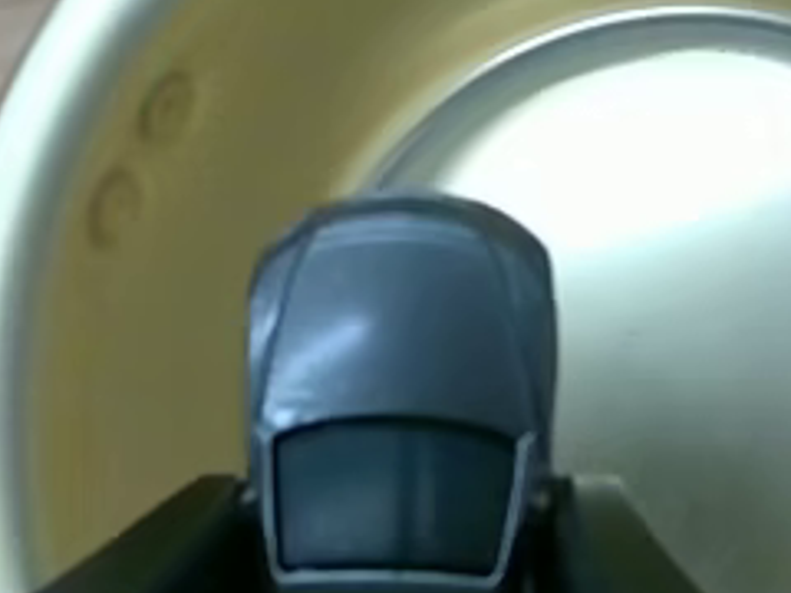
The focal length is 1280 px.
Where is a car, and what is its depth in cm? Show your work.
Position in the image: (400, 466)
Endpoints: (265, 571), (532, 571)
Size in the image = 532 - 265 = 267 px
Actual size ~ 2.2 cm
Distance = focal length * actual size / size in the image = 1280 * 2.2 / 267 = 10.5 cm
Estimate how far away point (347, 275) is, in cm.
10.6
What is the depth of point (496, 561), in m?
0.103
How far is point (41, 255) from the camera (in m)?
0.151
